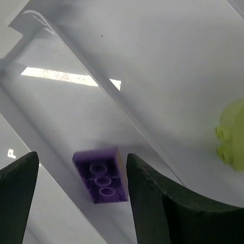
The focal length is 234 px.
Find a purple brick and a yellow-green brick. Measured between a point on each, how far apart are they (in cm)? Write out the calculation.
Purple brick: at (102, 177), depth ~ 18.1 cm
Yellow-green brick: at (242, 134), depth ~ 15.1 cm
Difference in the image plane ~ 9.7 cm
Depth difference = 18.1 - 15.1 = 3.0 cm
Distance = sqrt(difference in the image plane**2 + depth difference**2) = sqrt(9.7**2 + 3.0**2) = 10.2 cm
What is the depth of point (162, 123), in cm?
19.1
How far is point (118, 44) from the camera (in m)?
0.191
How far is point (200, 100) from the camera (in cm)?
18.2
